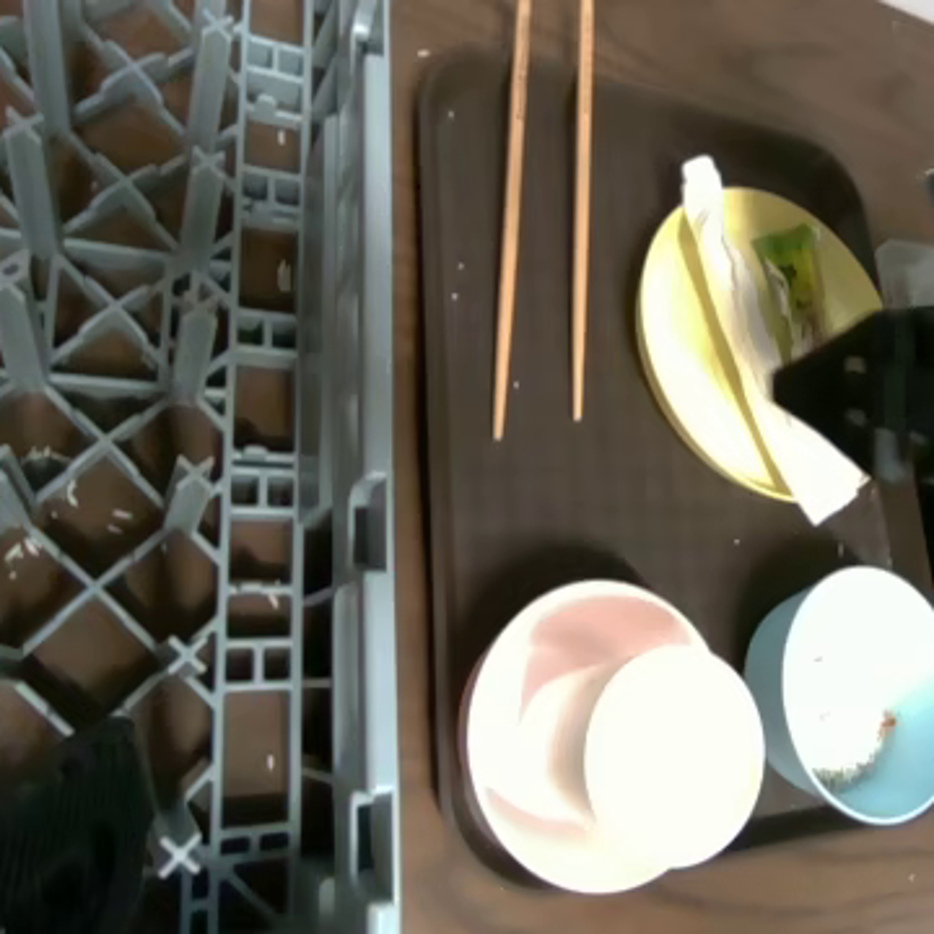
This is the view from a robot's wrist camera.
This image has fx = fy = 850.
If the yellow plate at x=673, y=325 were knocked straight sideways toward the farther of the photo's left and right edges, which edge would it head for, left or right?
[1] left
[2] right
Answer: [1]
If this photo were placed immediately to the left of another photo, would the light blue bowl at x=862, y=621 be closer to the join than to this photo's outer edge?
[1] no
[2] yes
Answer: [2]
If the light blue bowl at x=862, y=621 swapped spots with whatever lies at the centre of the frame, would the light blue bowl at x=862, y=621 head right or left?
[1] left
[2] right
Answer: [1]
